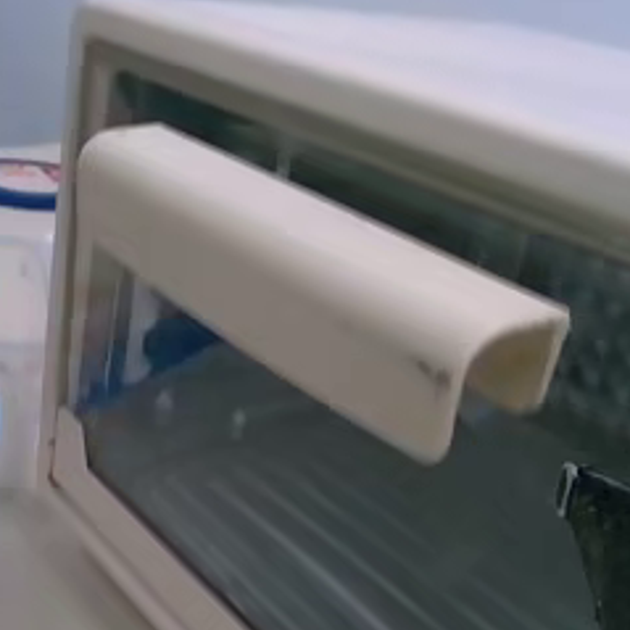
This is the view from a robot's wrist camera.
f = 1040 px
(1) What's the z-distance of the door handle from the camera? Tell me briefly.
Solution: The depth of the door handle is 19 centimeters.
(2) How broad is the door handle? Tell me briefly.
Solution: A gripper closing on the door handle needs an opening of about 3 centimeters.
